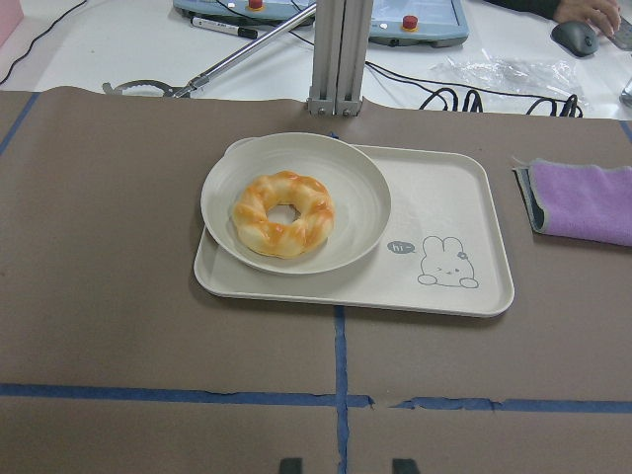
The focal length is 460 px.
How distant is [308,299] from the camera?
42.0 centimetres

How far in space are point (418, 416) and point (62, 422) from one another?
28.1 cm

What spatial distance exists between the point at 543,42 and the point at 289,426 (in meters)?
0.971

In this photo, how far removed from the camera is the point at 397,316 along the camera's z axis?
43.0 cm

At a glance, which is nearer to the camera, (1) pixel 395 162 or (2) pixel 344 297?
(2) pixel 344 297

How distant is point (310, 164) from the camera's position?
0.538 m

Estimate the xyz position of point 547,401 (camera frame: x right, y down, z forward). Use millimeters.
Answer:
(195, 136, 386)

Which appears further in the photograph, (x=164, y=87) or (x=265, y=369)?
(x=164, y=87)

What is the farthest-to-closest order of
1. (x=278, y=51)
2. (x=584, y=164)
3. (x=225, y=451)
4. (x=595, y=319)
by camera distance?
1. (x=278, y=51)
2. (x=584, y=164)
3. (x=595, y=319)
4. (x=225, y=451)

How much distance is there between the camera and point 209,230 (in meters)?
0.440

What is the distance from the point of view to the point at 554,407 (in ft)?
1.258

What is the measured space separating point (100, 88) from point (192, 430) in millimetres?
661

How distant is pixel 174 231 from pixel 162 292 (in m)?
0.074

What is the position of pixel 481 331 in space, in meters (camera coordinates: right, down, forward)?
(0.152, 0.085, 0.425)

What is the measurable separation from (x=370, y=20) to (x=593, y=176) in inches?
12.60

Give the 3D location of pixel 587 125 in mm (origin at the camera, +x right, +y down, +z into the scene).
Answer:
(370, -156, 627)

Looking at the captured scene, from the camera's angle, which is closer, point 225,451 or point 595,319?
point 225,451

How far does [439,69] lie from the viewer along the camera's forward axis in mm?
886

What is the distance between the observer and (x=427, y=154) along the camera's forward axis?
56.0 centimetres

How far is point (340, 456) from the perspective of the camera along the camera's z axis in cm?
35.2

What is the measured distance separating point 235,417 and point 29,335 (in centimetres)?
19.8

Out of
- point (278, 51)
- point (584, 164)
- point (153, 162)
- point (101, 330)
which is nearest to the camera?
point (101, 330)

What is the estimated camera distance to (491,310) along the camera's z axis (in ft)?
1.428
